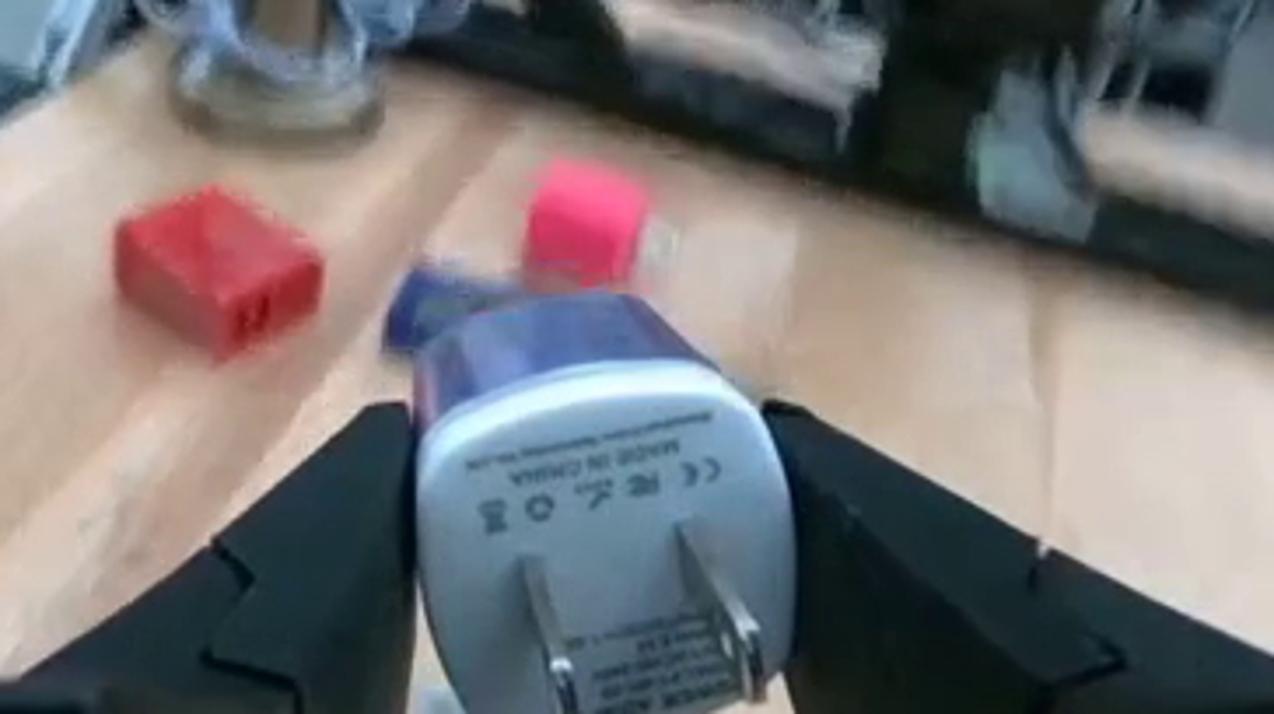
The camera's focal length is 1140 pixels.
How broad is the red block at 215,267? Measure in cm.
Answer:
6.4
